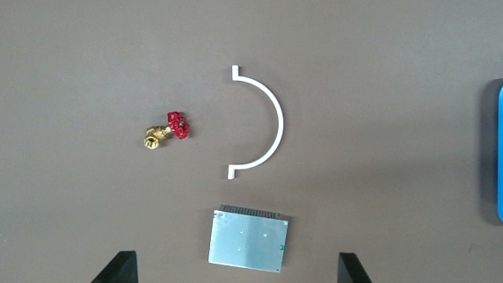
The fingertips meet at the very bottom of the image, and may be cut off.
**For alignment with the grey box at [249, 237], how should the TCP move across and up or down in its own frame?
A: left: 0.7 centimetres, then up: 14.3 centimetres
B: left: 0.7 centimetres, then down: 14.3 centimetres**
B

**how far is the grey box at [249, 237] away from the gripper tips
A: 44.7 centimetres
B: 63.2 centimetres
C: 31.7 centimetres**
A

